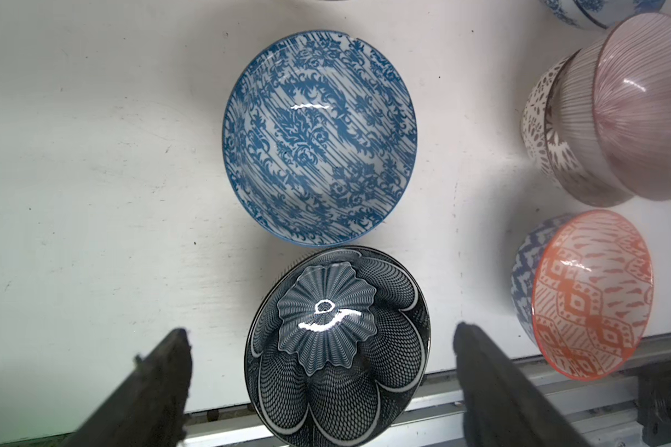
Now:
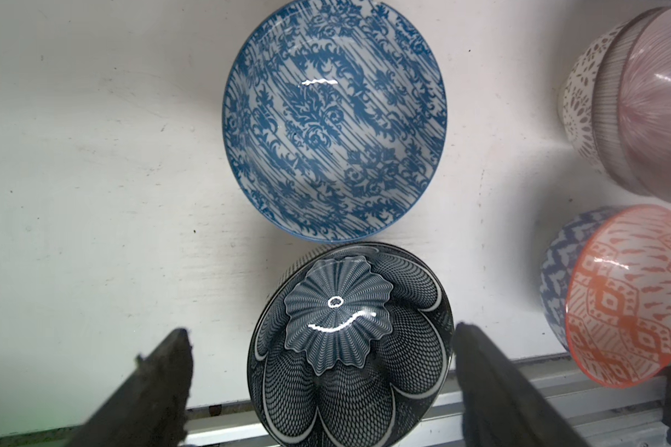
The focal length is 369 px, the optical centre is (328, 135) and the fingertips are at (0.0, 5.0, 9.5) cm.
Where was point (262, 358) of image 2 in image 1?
[257, 356]
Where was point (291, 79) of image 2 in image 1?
[281, 104]
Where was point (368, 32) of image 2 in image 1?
[348, 62]
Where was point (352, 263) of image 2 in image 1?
[338, 268]
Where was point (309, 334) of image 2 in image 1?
[301, 336]
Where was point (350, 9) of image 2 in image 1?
[331, 43]
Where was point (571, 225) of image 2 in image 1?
[535, 231]
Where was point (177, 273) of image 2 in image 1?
[178, 282]
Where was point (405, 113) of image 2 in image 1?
[382, 132]
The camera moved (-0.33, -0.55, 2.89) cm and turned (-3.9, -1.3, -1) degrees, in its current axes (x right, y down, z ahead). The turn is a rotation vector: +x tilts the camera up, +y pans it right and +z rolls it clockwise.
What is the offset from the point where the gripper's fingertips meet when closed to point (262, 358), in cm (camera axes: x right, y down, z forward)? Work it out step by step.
Same point in image 1: (257, 356)
Lens distortion: small
Corrected for the turn = (257, 356) rotated by (3.9, 1.3, 1) degrees = (265, 321)
Parallax in y = 321 - 358 = -37 px
Pixels from centre = 321 - 135 = 186 px
Depth = (focal length * move down - pixels from centre * move ahead) / parallax = (369 * (-0.55) - 186 * 2.89) / (-37) = (-202.95 - 537.54) / (-37) = -740.49 / (-37) = 20.0 cm
Right of the camera: about -3.6 cm
Down from the camera: about 11.4 cm
From the fingertips = (right, down, depth) - fingertips = (-3.6, 11.4, 20.0) - (0.0, 5.0, 9.5) = (-3.6, 6.4, 10.5) cm
Would closing now pinch that exact spot? no
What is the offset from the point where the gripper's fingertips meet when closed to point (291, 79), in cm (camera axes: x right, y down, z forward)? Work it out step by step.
Same point in image 1: (281, 104)
Lens distortion: small
Corrected for the turn = (281, 104) rotated by (3.9, 1.3, 1) degrees = (290, 78)
Parallax in x = 290 - 291 = -1 px, too small to triangulate
Estimated depth: about 22.0 cm
Right of the camera: about -2.2 cm
Down from the camera: about -3.1 cm
From the fingertips = (right, down, depth) - fingertips = (-2.2, -3.1, 22.0) - (0.0, 5.0, 9.5) = (-2.2, -8.1, 12.5) cm
Would closing now pinch that exact spot? no
